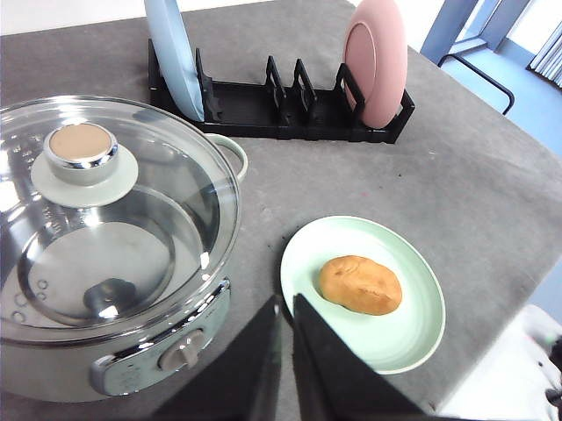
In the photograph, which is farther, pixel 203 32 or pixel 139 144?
pixel 203 32

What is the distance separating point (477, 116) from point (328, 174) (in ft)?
1.38

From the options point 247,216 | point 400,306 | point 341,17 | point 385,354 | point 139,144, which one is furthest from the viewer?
point 341,17

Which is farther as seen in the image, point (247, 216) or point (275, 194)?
point (275, 194)

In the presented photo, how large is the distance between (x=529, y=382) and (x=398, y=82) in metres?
0.41

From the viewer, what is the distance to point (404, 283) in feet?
1.66

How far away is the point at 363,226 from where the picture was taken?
0.54m

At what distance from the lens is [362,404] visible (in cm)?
7.4

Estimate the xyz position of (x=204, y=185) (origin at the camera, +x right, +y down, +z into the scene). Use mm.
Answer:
(-86, -24, 389)

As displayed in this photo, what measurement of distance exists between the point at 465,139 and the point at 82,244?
67.6cm

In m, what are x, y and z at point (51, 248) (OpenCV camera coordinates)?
(-0.234, 0.038, 0.389)

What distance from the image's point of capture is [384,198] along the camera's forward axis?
0.61 metres

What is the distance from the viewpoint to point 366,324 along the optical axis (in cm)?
46.3

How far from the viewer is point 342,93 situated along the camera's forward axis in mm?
700

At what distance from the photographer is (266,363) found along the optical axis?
3.46 inches

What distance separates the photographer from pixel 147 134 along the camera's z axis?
0.40 m

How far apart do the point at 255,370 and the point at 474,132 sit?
0.82m

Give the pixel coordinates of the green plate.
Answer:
(412, 337)
